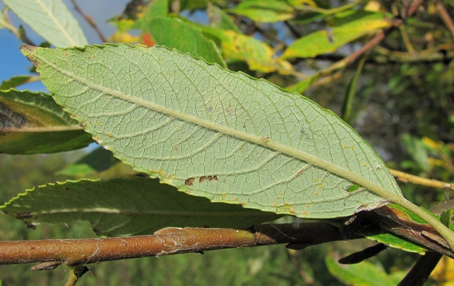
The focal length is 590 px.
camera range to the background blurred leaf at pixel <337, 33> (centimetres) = 21
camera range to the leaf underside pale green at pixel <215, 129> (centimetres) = 11
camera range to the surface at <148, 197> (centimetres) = 12
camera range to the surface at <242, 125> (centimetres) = 11
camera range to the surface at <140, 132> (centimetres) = 11
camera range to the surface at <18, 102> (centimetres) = 13
